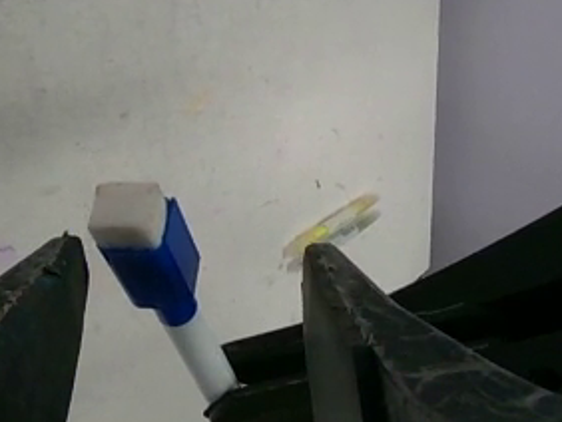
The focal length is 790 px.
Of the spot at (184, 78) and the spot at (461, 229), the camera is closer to the spot at (184, 78).
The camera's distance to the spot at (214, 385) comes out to 19.3 centimeters.
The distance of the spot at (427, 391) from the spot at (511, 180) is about 79.3 centimeters.
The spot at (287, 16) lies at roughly 51.1 centimeters from the camera.
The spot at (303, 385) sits 19.4 centimeters from the camera.
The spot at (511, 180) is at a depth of 83.9 centimeters.
